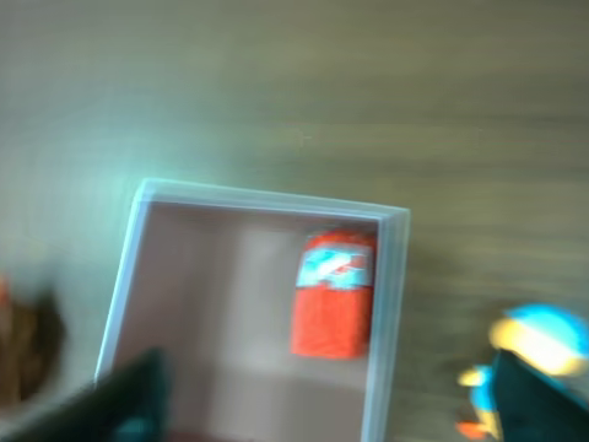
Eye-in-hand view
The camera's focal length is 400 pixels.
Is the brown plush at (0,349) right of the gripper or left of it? Left.
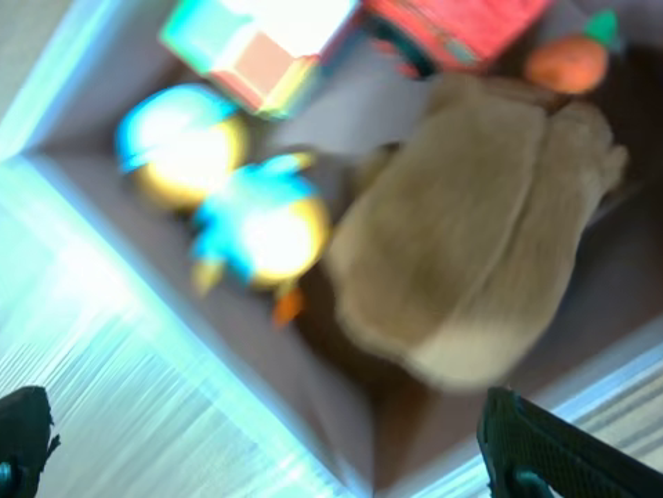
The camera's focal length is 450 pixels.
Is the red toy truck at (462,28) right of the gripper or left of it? Right.
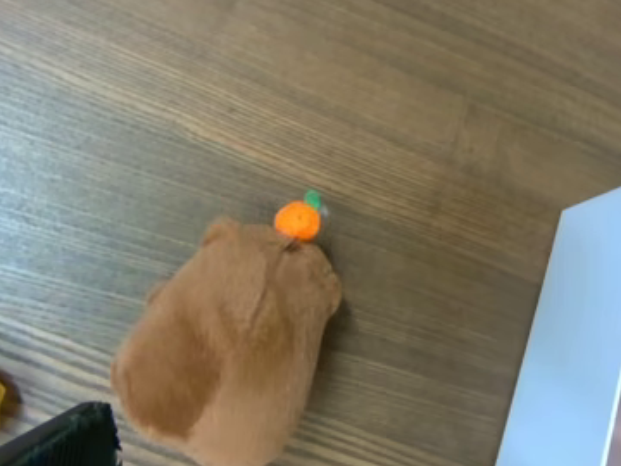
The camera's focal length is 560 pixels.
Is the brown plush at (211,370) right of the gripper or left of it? Left.
